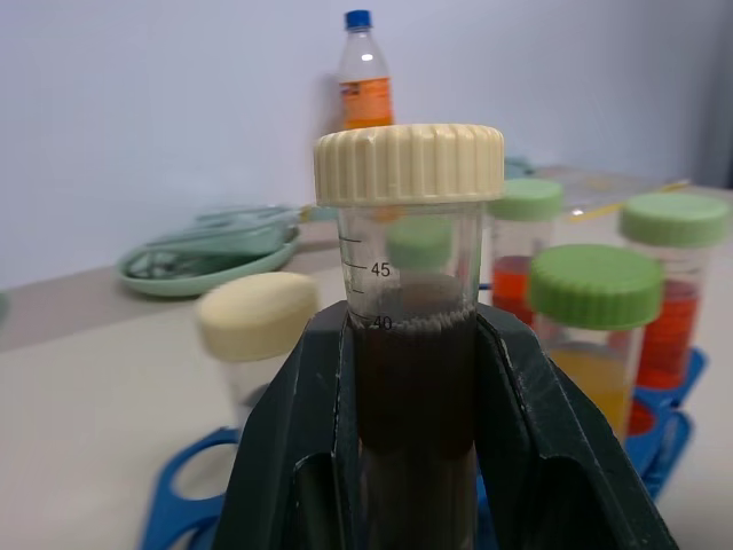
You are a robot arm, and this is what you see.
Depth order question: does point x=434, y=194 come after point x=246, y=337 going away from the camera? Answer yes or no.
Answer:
No
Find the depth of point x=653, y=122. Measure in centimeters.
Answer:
Approx. 85.0 cm
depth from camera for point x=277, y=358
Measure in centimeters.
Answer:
Approx. 12.7 cm
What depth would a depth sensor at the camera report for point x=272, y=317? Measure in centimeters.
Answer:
Approx. 12.1 cm
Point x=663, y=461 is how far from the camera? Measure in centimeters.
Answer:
Approx. 18.4 cm
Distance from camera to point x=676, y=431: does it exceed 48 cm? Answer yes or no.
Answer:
No
